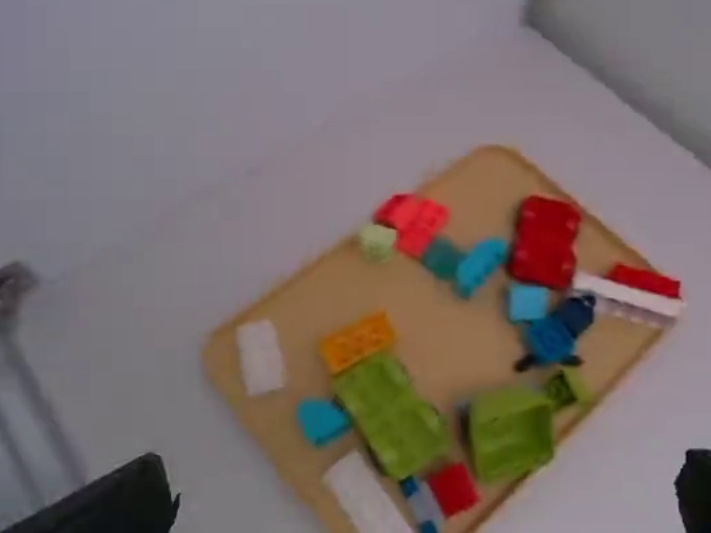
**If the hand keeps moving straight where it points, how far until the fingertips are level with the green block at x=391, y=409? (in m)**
0.265 m

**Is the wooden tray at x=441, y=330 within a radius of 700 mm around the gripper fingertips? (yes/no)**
yes

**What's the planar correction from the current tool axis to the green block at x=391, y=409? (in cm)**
2.8 cm left, 19.8 cm down

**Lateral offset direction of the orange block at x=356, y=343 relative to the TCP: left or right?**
left

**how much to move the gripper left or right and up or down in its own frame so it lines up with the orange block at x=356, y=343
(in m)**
0.058 m left, 0.163 m down

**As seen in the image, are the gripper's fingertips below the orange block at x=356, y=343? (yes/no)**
yes

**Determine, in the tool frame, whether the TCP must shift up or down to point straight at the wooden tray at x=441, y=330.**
down

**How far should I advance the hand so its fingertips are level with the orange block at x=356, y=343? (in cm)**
30.8 cm

